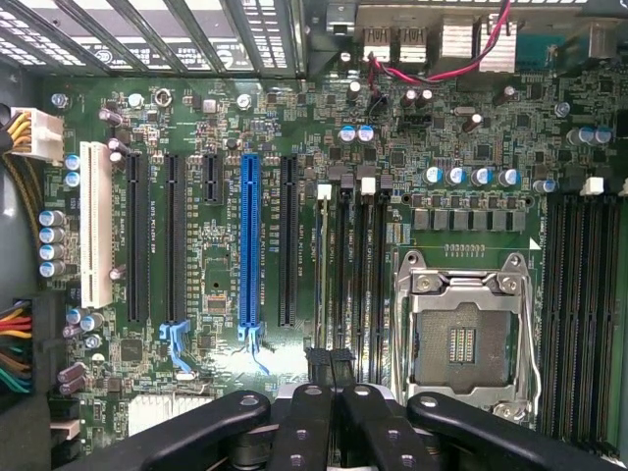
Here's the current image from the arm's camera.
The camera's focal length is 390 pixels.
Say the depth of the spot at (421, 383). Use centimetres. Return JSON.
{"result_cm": 21.0}

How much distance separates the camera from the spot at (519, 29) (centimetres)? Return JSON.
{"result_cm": 18.5}

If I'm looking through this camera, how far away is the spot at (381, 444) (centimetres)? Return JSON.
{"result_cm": 8.0}

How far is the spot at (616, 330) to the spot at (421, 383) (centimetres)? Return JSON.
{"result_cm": 11.1}

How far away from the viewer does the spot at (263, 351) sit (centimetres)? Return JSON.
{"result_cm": 21.3}

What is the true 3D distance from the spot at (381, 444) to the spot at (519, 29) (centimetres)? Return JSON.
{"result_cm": 19.8}

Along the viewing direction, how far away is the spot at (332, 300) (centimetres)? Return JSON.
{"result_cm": 21.1}

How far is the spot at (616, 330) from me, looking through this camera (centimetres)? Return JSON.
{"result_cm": 21.0}

